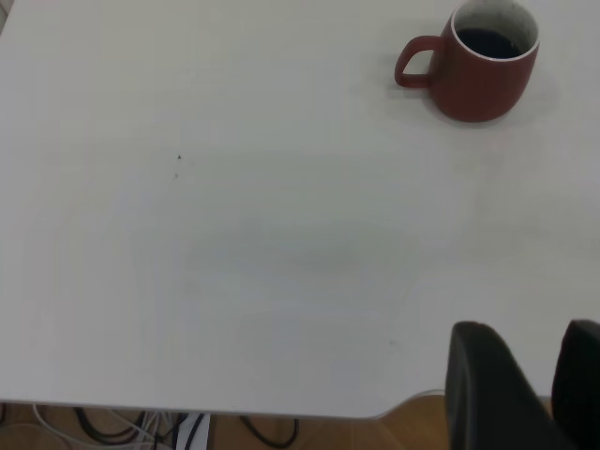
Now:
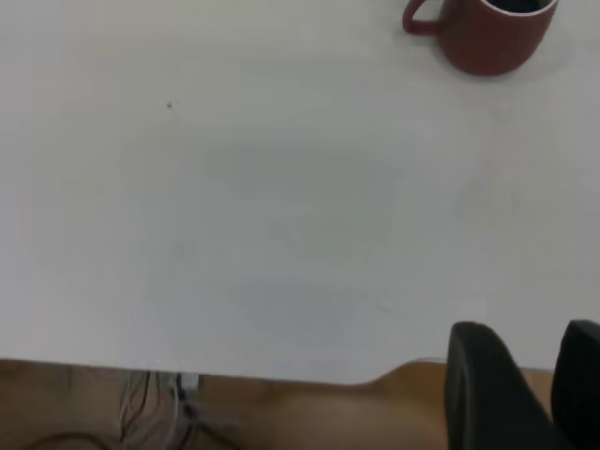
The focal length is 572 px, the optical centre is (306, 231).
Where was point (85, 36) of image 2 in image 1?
[101, 98]
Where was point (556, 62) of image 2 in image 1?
[543, 108]
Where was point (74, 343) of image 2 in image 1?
[82, 384]
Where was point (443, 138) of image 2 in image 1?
[440, 179]
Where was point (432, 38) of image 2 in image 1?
[424, 91]
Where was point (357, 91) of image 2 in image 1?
[356, 139]
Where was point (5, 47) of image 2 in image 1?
[25, 109]
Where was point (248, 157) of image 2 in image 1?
[254, 201]
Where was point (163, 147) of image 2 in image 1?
[173, 195]
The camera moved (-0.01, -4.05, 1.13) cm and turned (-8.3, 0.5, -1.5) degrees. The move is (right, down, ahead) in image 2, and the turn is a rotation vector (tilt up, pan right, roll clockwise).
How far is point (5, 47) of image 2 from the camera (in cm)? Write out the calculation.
In image 1: (25, 109)
Lens distortion: small
Without the rotation = (25, 109) rotated by (8.3, -0.5, 1.5) degrees = (11, 10)
Parallax in y = 10 − 47 = -37 px
Pixels from centre = 10 − 231 = -221 px
Depth = (focal length × move down − pixels from centre × move ahead) / parallax = (572 × (-4.05) − (-221) × 1.13) / (-37) = (-2316.6 − (-249.73)) / (-37) = -2066.87 / (-37) = 55.9 cm
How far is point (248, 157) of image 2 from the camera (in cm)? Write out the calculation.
In image 1: (254, 201)
Lens distortion: small
Without the rotation = (254, 201) rotated by (8.3, -0.5, 1.5) degrees = (250, 115)
Parallax in y = 115 − 157 = -42 px
Pixels from centre = 115 − 231 = -116 px
Depth = (focal length × move down − pixels from centre × move ahead) / parallax = (572 × (-4.05) − (-116) × 1.13) / (-42) = (-2316.6 − (-131.08)) / (-42) = -2185.52 / (-42) = 52.0 cm
